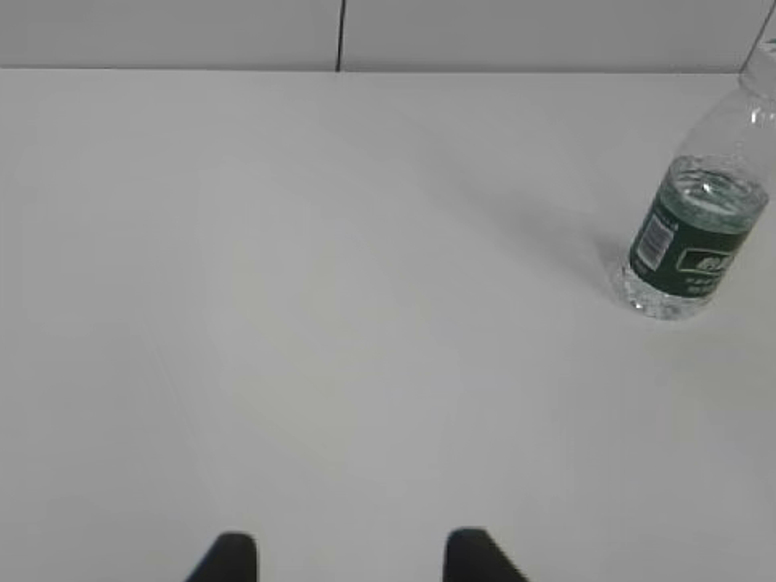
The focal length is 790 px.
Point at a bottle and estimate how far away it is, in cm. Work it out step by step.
Pixel: (698, 209)
Endpoints: (679, 152), (765, 204)
Apparent size = sqrt((765 - 679)^2 + (204 - 152)^2) = 100 px
Actual size ≈ 5.5 cm
Distance from the camera = focal length * actual size / apparent size = 790 * 5.5 / 100 = 43.5 cm
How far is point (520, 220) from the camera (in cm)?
55.7
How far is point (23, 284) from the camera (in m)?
0.483
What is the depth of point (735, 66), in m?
0.729
